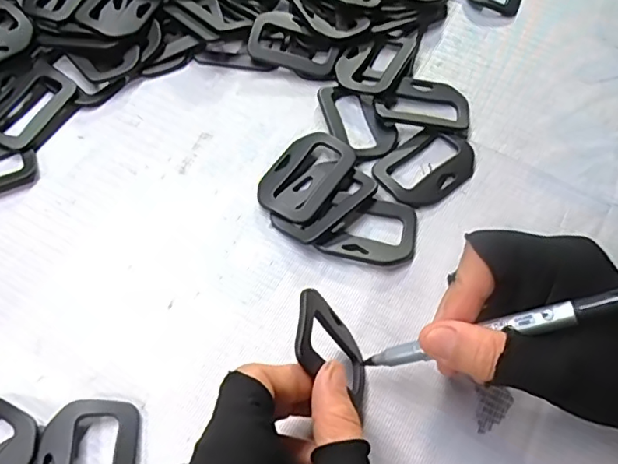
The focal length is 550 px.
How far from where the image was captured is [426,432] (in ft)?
0.85

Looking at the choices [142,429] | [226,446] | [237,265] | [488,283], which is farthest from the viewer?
[237,265]

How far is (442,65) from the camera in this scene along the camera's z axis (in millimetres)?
378

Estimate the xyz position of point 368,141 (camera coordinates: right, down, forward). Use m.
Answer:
(0.037, -0.056, 0.344)

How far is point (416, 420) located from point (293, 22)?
10.34 inches

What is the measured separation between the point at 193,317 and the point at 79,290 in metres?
0.06

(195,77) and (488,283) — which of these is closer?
(488,283)

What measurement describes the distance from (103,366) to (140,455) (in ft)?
0.16

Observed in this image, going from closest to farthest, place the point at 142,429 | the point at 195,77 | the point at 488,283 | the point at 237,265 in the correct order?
the point at 488,283
the point at 142,429
the point at 237,265
the point at 195,77

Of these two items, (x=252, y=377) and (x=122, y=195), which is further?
(x=122, y=195)

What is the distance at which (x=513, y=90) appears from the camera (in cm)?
36.6

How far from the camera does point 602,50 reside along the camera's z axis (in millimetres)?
386

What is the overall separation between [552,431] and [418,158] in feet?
0.55

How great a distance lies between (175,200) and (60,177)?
0.236 feet

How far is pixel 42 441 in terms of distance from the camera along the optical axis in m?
0.25

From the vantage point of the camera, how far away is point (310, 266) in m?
0.30

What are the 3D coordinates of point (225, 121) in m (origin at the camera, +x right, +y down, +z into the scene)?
(-0.053, -0.071, 0.352)

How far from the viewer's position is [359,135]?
34.7cm

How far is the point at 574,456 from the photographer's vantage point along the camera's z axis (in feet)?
0.84

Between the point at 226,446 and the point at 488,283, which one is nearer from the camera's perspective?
the point at 226,446

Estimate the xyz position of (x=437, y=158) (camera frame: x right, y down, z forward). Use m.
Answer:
(0.079, -0.045, 0.340)

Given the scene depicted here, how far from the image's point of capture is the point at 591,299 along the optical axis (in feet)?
0.72

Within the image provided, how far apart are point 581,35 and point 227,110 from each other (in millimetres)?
255
